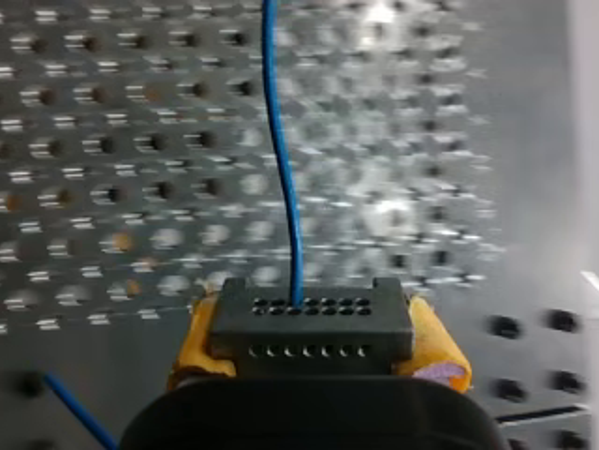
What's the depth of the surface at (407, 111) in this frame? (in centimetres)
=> 24.8 cm
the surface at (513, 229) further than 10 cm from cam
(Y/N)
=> Y
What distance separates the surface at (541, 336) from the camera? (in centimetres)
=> 26.7 cm
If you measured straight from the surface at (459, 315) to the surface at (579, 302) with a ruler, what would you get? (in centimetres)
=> 6.1 cm
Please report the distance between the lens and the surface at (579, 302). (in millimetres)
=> 269 mm
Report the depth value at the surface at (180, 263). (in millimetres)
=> 238 mm
